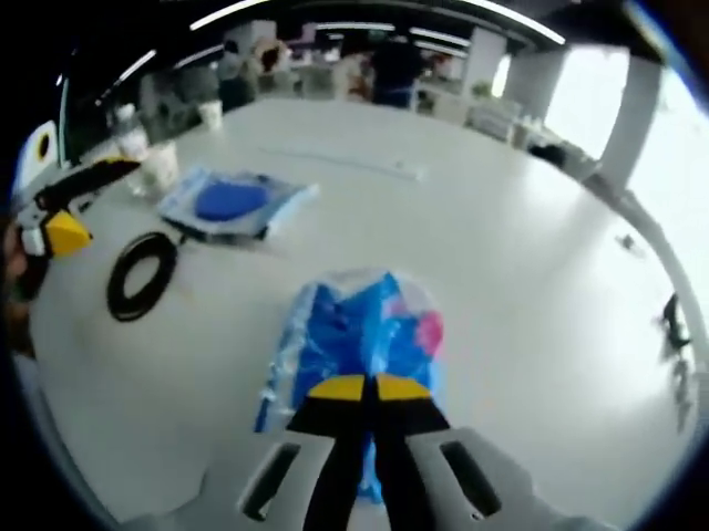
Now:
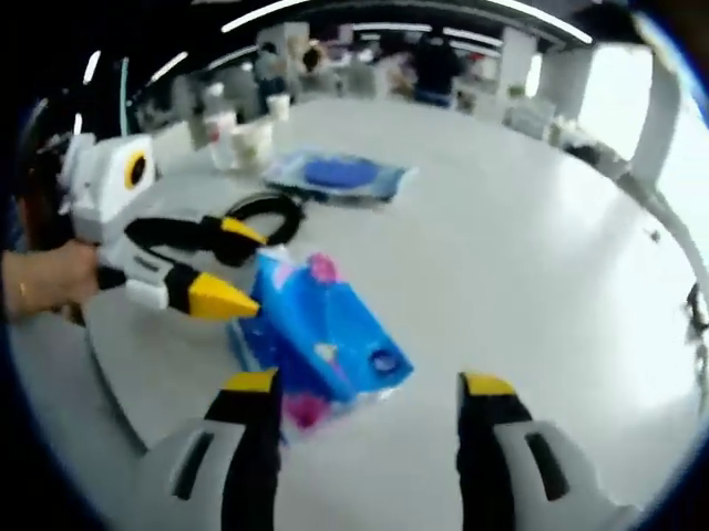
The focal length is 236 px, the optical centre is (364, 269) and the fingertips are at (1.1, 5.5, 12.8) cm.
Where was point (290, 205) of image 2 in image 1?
[169, 247]
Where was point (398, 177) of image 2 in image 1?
[282, 203]
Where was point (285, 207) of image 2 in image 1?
[163, 251]
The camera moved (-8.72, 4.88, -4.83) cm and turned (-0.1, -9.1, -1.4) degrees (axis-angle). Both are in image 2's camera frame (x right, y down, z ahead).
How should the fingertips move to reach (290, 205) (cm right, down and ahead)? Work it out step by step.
Same point in image 1: (169, 247)
Lens distortion: too large to triangulate
Estimated depth ≈ 25.9 cm
Right of the camera ≈ -8.7 cm
Down from the camera ≈ -7.5 cm
Offset = (right, down, depth) − fingertips = (-8.7, -7.5, 25.9) − (1.1, 5.5, 12.8) = (-9.8, -13.0, 13.1) cm
Between the fingers? no
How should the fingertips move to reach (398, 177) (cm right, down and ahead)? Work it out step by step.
Same point in image 1: (282, 203)
Lens distortion: too large to triangulate
Estimated depth ≈ 29.1 cm
Right of the camera ≈ 4.4 cm
Down from the camera ≈ -12.1 cm
Offset = (right, down, depth) − fingertips = (4.4, -12.1, 29.1) − (1.1, 5.5, 12.8) = (3.3, -17.6, 16.3) cm
Between the fingers? no
